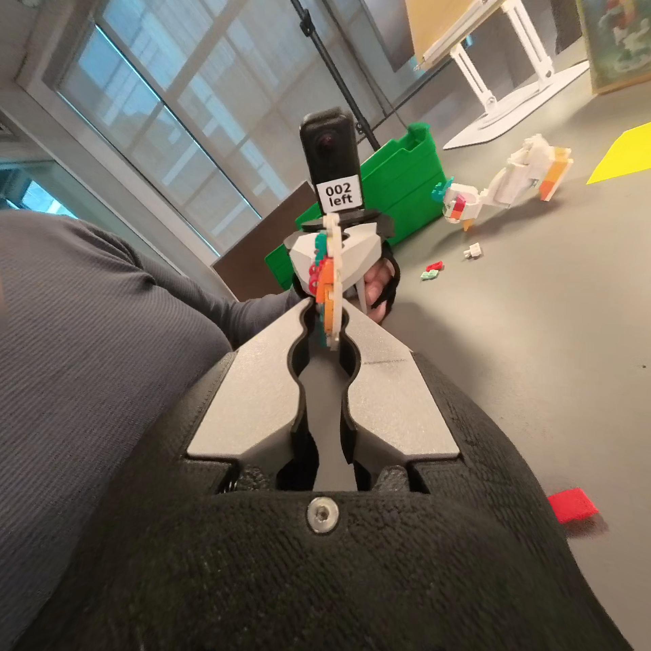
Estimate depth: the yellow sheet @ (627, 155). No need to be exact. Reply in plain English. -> It's about 22 centimetres away.
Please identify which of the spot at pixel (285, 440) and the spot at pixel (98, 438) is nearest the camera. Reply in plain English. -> It looks like the spot at pixel (285, 440) is nearer.
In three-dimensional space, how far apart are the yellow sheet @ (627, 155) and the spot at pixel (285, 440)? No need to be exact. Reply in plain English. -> Around 34 centimetres, point to point.
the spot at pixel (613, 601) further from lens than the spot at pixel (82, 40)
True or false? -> False
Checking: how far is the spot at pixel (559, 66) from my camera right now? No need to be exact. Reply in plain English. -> Maybe 50 centimetres.
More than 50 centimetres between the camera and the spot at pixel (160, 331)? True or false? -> False
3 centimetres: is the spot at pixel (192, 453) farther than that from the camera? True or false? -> True
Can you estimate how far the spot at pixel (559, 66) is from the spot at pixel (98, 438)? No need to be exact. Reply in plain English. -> Approximately 87 centimetres.
